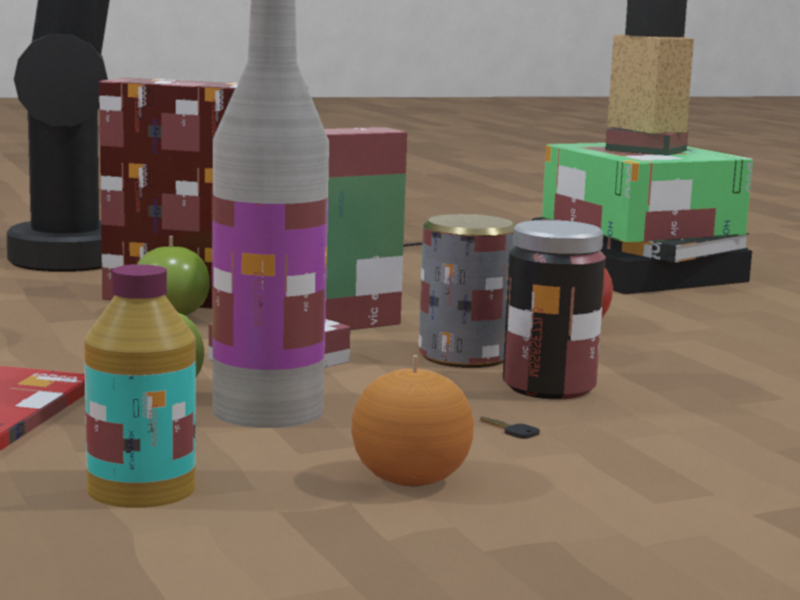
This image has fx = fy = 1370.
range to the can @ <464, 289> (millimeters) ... 1045
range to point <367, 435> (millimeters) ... 785
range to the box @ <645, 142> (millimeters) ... 1390
